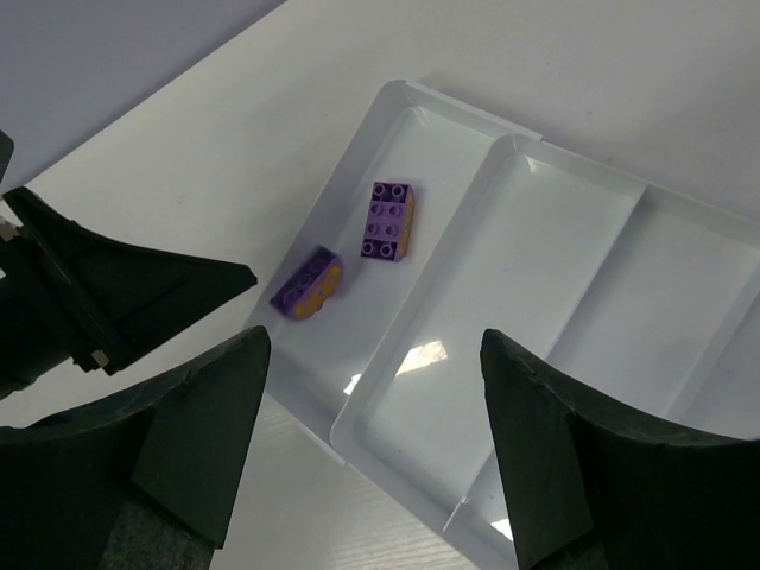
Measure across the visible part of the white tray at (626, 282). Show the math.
Real size ≈ 26.6 cm
Opposite edges: (403, 503), (600, 164)
Apparent size = √((600 − 403)² + (503 − 164)²) = 392 px
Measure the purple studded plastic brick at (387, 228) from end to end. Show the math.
Real size ≈ 6.0 cm
Opposite edges: (382, 257), (397, 183)
Apparent size = √((397 − 382)² + (257 − 183)²) = 76 px
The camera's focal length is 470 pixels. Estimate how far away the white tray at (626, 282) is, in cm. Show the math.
Distance from the camera = focal length × real size ÷ apparent size = 470 × 26.6 ÷ 392 = 31.9 cm
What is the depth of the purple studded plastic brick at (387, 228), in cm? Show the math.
Distance from the camera = focal length × real size ÷ apparent size = 470 × 6.0 ÷ 76 = 37.1 cm
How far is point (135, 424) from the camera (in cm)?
7.6
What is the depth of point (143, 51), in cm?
47.6
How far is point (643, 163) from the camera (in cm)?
32.1
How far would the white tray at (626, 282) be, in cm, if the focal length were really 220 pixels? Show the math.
Distance from the camera = focal length × real size ÷ apparent size = 220 × 26.6 ÷ 392 = 14.9 cm
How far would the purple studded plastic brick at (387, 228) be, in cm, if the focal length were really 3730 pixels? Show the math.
Distance from the camera = focal length × real size ÷ apparent size = 3730 × 6.0 ÷ 76 = 294.5 cm
